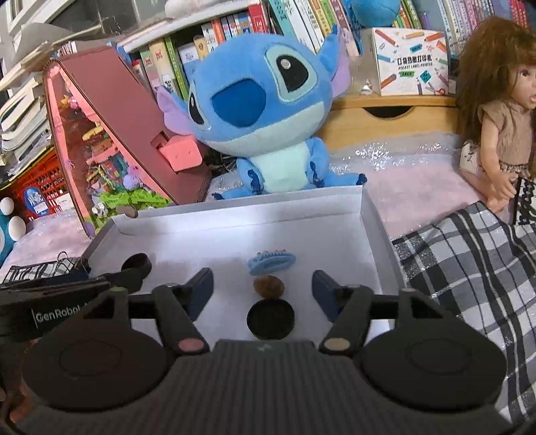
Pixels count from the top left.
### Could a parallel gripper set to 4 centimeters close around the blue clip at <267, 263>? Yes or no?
Yes.

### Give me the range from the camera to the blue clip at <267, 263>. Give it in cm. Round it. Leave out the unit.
20

